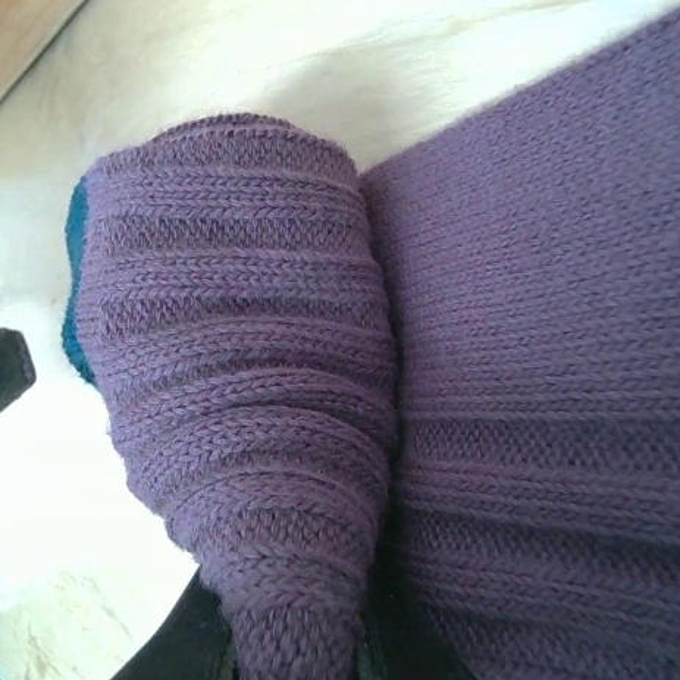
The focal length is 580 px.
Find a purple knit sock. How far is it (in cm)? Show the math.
Pixel: (237, 337)
Edges: (116, 447), (393, 378)
Apparent size = sqrt((393 - 116)**2 + (447 - 378)**2) = 285 px
Real size ~ 3.9 cm
Depth = focal length * real size / apparent size = 580 * 3.9 / 285 = 7.9 cm
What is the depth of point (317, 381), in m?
0.075
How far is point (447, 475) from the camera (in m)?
0.079
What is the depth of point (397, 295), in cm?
8.8
